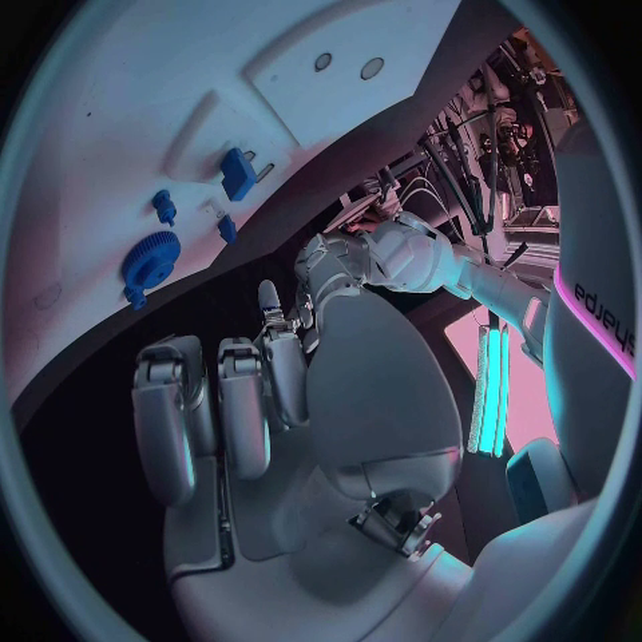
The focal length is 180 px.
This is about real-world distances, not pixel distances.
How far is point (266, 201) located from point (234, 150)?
0.498 feet

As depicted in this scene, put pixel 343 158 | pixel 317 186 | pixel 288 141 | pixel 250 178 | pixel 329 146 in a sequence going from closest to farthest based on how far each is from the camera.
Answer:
pixel 250 178 < pixel 288 141 < pixel 329 146 < pixel 343 158 < pixel 317 186

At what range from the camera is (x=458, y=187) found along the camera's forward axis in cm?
41.9

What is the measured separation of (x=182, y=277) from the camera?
0.764 feet

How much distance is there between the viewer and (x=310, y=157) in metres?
0.19

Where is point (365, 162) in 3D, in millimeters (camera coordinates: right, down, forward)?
(114, -290, 344)

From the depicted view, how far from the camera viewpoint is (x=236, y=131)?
8.4 centimetres

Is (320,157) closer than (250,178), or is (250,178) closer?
(250,178)

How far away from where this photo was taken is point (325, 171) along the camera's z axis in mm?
274

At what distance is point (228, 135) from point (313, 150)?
0.416ft

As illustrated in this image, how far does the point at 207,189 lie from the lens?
0.12 meters

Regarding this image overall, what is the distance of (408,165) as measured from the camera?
93.2cm

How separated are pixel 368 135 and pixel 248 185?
0.778 ft

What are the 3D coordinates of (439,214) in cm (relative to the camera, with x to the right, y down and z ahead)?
(93.7, -64.8, 109.3)

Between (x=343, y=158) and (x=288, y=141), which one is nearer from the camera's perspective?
(x=288, y=141)

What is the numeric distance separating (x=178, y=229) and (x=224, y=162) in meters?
0.08

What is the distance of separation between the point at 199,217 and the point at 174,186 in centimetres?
6.2

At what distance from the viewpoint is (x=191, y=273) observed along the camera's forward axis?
0.25 m

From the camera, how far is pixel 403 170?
96.0 centimetres

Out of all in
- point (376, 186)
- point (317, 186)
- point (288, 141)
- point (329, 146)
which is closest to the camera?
point (288, 141)

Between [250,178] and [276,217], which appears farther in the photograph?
[276,217]

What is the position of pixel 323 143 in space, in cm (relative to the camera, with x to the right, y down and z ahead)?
(0.8, -16.4, 17.1)

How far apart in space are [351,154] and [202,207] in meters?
0.25
